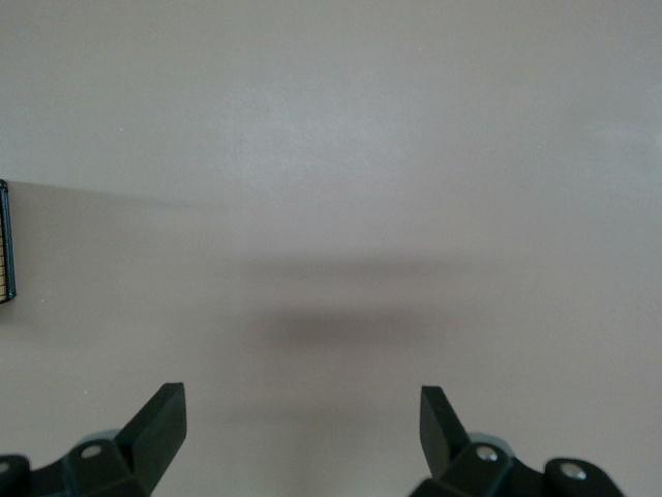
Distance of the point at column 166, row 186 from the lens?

0.518 m or so.

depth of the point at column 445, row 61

Around 0.507 m.

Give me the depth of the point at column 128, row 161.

0.512 m or so.

